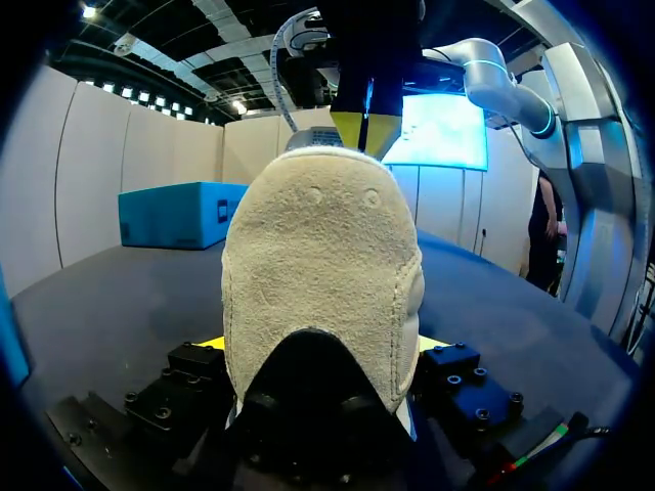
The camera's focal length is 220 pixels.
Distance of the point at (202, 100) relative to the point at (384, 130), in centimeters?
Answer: 662.7 cm
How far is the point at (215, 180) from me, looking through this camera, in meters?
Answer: 2.550 m
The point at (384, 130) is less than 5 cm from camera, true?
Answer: no
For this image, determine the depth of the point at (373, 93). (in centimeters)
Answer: 11.2 cm
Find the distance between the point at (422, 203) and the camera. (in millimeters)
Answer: 2066 mm
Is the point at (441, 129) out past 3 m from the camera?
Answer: no
